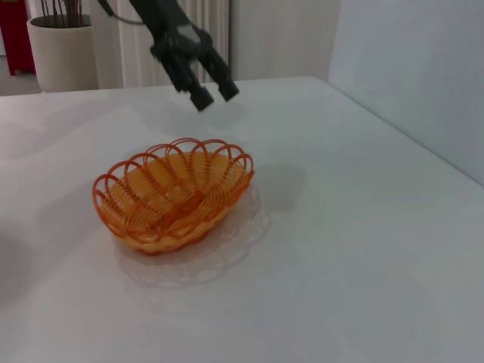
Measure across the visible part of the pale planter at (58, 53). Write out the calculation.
Actual size ≈ 23.7 cm
Edge pixels: (33, 57), (93, 49)
Size in pixels = √((93 - 33)² + (57 - 49)²) = 61 px
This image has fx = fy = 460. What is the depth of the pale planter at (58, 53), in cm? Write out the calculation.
Distance = focal length × actual size / size in pixels = 460 × 23.7 / 61 = 178.7 cm
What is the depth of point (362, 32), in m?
0.729
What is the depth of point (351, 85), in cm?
77.5
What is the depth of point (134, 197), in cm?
45.8
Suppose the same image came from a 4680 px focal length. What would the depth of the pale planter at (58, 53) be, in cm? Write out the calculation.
Distance = focal length × actual size / size in pixels = 4680 × 23.7 / 61 = 1818.3 cm
